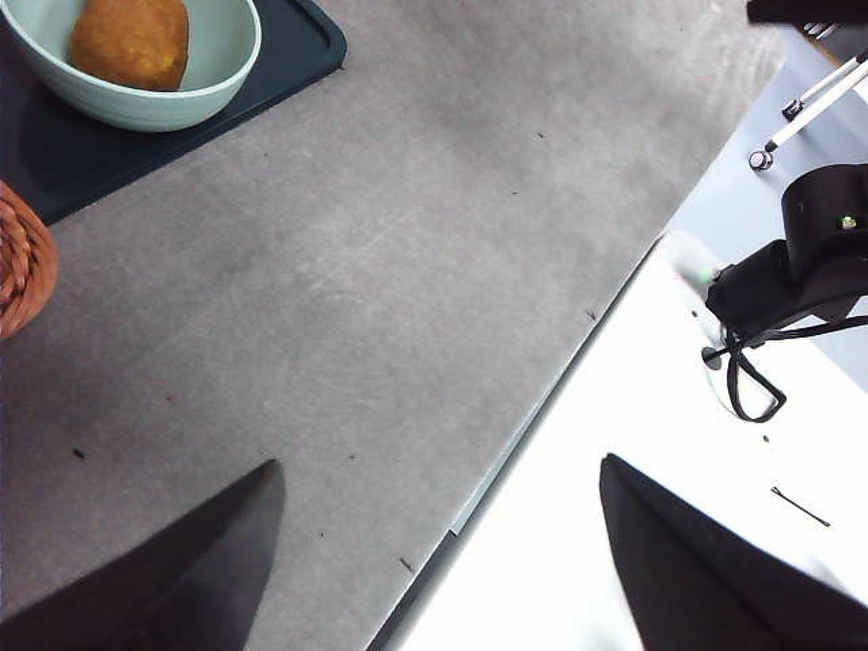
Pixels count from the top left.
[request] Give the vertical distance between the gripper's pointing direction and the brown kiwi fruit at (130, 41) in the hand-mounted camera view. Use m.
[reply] up 0.096 metres
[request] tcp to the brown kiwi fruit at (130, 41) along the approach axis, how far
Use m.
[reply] 0.236 metres
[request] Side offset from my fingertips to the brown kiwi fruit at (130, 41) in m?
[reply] left 0.159 metres
